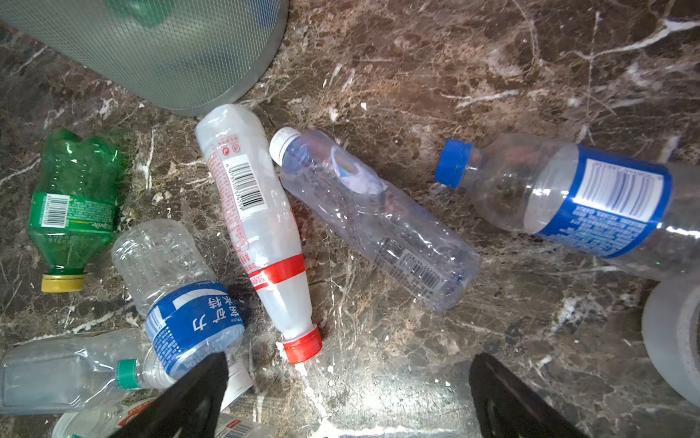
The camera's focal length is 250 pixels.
**Is a leftward move in the image the correct choice for getting from the red-capped bottle seen at (257,227) to the blue-capped bottle seen at (568,201)? Format: JSON**
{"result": "no"}

**To move the blue-capped bottle seen at (568,201) to the centre of the picture, should it be slid left or right? Format: JSON**
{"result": "left"}

